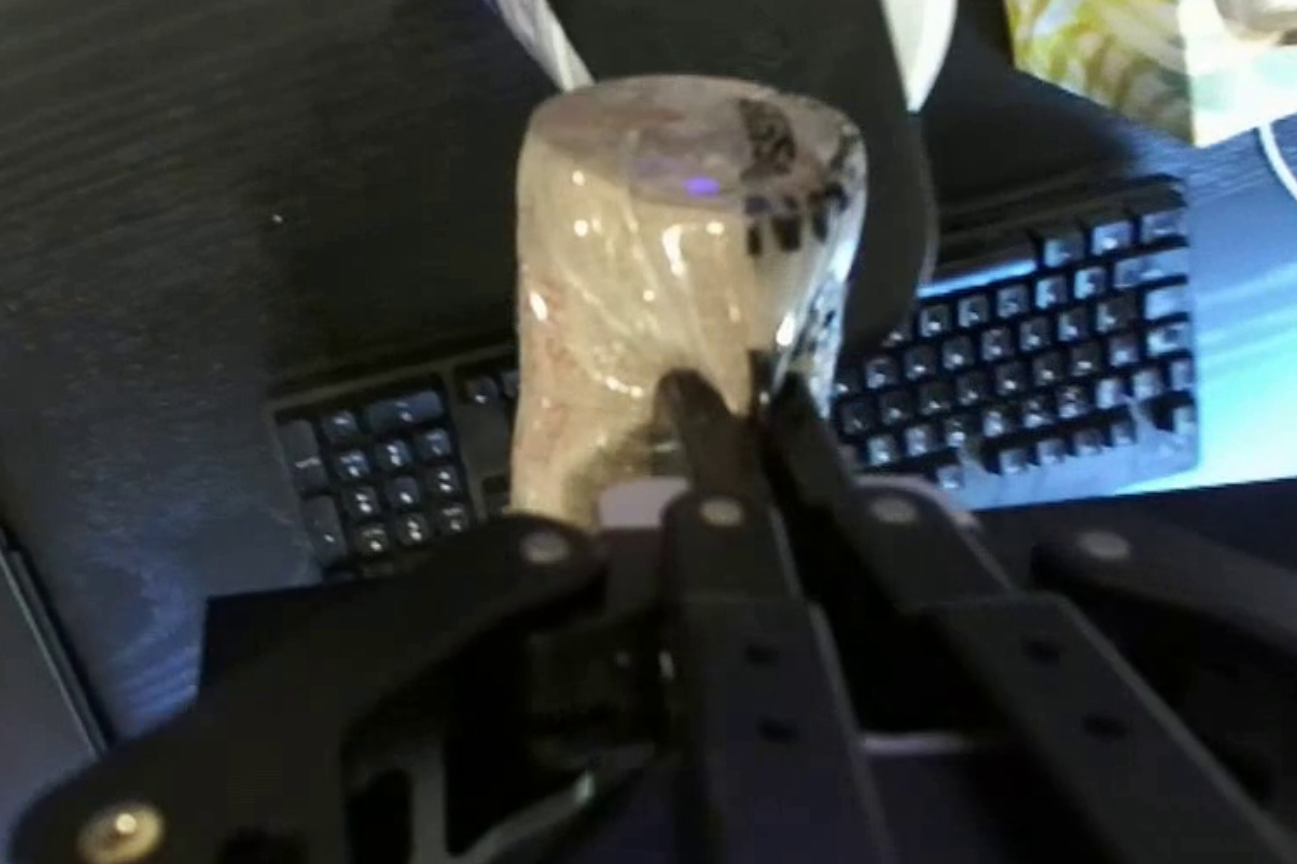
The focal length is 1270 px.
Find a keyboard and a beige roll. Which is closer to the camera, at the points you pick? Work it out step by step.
Keyboard: at (1025, 396), depth ≈ 60.0 cm
Beige roll: at (692, 176), depth ≈ 16.5 cm
Compare the depths: 16.5 < 60.0
Closer to the camera: beige roll
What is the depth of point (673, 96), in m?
0.182
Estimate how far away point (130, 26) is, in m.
0.501
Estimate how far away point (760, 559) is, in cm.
12.0
